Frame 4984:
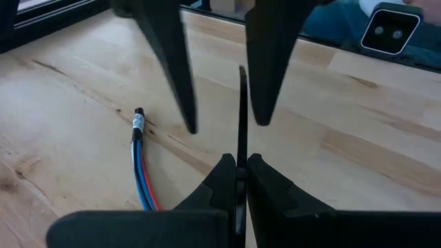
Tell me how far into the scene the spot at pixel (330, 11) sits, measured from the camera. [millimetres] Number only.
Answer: 637
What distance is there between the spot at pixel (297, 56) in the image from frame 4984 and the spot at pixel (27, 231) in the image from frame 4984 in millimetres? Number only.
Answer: 299
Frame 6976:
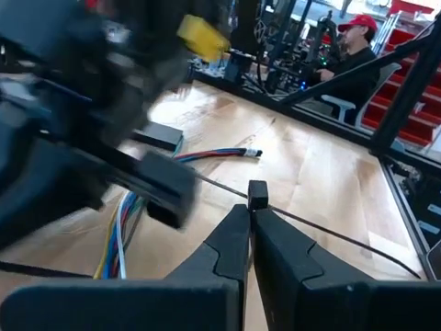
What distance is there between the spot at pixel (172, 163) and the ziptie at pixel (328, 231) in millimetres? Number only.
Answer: 202
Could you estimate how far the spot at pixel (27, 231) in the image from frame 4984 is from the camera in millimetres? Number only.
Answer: 143
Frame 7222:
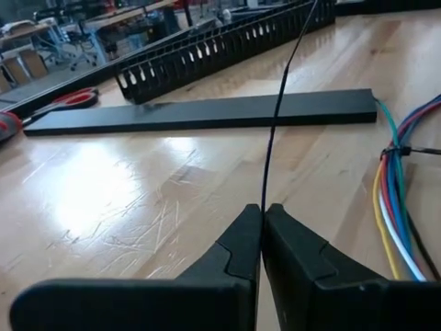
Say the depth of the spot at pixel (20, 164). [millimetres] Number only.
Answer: 314
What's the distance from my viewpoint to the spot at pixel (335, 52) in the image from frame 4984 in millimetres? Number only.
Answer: 278
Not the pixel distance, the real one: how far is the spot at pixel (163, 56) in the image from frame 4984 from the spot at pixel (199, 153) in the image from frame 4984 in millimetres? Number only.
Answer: 99
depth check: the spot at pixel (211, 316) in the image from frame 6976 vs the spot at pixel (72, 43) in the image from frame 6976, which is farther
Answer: spot at pixel (72, 43) in the image from frame 6976
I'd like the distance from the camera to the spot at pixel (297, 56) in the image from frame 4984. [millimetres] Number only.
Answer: 274
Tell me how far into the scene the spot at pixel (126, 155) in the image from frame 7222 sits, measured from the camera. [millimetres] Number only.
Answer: 280
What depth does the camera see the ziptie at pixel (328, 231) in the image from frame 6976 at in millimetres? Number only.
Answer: 295
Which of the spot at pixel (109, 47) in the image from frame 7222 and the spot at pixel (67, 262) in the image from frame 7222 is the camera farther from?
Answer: spot at pixel (109, 47) in the image from frame 7222
